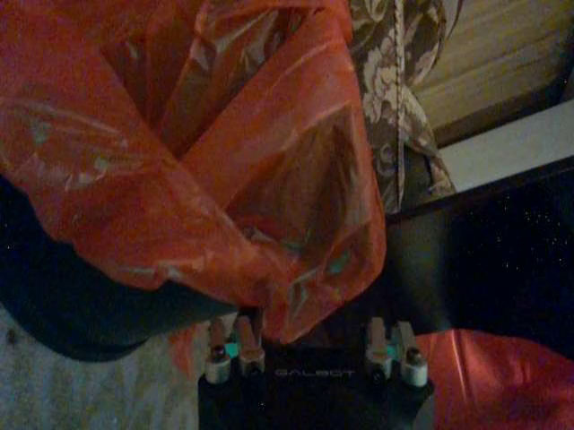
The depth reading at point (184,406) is 38.8 centimeters.
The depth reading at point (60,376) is 24.4 centimeters.
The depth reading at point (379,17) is 70.8 centimeters.
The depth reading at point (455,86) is 279.5 centimeters.
